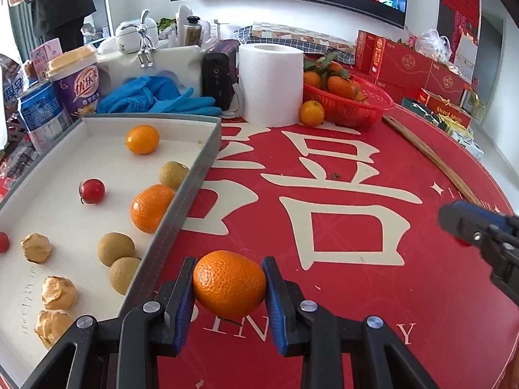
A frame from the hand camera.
<question>Would the mandarin go between two walls 6.7 centimetres apart? Answer yes or no.</question>
<answer>Yes</answer>
<question>Range to the paper roll? Give it in cm. No need to be exact. Just the number.</question>
<answer>23</answer>
<question>How long would a straight line from the mandarin seen at column 230, row 284 to the grey-walled tray seen at column 175, row 220 be? Give it in cm. No need to be exact. Just the number.</question>
<answer>8</answer>
<question>Tell me how far into the scene the grey-walled tray sits, measured from the camera. Give it in cm. No need to be exact. Just the number.</question>
<answer>16</answer>
<question>What depth does the camera see the red tablecloth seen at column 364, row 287 at? Give it in cm. No need to be exact. Just the number.</question>
<answer>14</answer>
